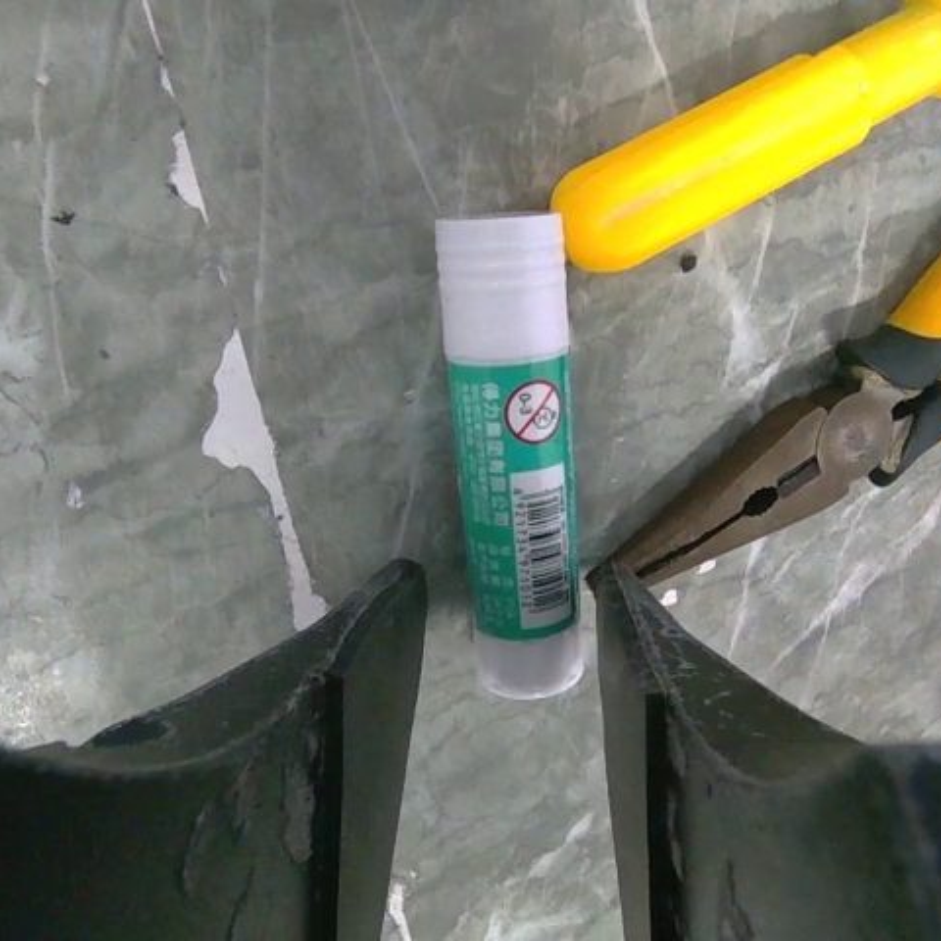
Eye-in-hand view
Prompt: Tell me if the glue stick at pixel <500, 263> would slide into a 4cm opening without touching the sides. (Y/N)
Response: Y

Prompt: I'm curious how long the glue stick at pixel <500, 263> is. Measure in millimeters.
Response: 80mm

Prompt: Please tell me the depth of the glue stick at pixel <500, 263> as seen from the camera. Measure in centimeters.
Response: 12.5cm

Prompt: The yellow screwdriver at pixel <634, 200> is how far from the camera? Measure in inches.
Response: 5.2in

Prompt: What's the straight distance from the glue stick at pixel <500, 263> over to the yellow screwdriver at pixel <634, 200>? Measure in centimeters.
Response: 2.4cm

